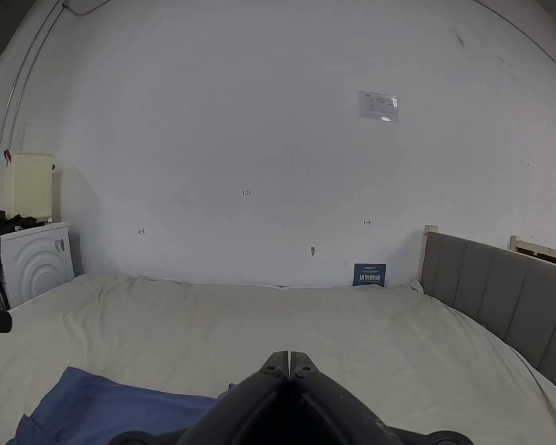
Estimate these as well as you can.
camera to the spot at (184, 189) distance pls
~1159 mm.
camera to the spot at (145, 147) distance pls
~1165 mm.
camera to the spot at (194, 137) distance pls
~1140 mm.
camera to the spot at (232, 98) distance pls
~1114 mm.
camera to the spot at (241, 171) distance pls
~1132 mm.
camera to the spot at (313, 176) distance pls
~1108 mm.
